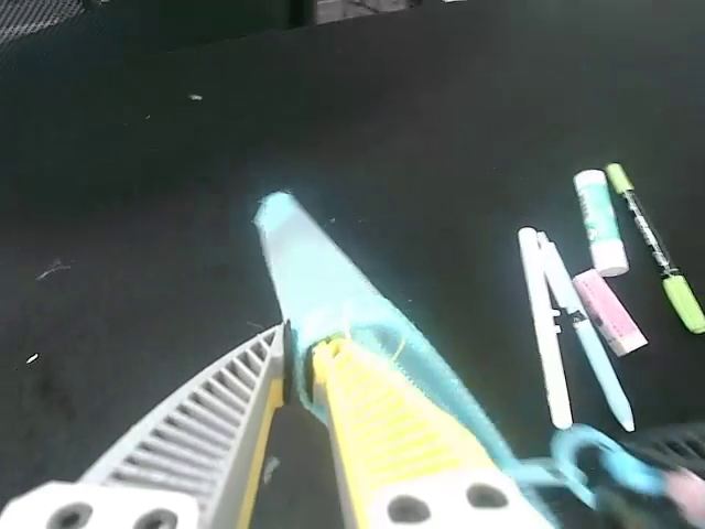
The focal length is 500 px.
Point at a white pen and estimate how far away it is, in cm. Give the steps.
Pixel: (556, 274)
Endpoints: (537, 234), (630, 431)
Size in pixels = sqrt((630 - 537)**2 + (431 - 234)**2) = 218 px
Real size ~ 14.8 cm
Depth = focal length * real size / size in pixels = 500 * 14.8 / 218 = 33.9 cm
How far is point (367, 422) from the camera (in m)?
0.10
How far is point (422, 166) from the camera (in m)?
0.42
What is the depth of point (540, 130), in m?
0.43
